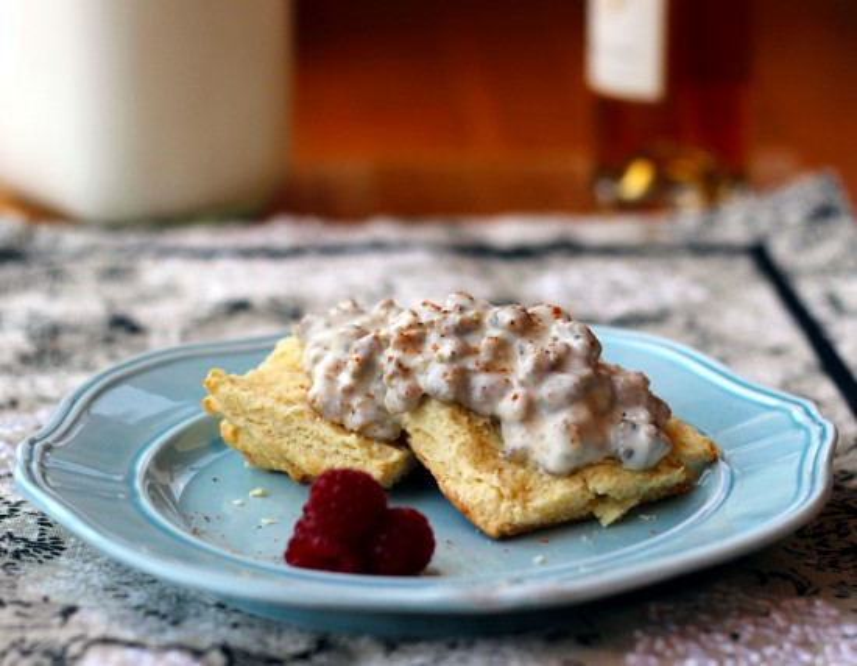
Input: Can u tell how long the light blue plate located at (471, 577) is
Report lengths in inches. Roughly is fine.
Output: 9 inches.
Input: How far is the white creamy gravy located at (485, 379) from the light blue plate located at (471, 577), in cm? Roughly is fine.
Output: 7 centimetres.
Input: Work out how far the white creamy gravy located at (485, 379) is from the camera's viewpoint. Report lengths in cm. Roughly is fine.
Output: 60 centimetres.
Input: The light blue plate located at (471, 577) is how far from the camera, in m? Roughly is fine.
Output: 0.55 metres.
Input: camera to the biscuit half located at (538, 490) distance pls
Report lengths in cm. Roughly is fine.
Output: 59 centimetres.
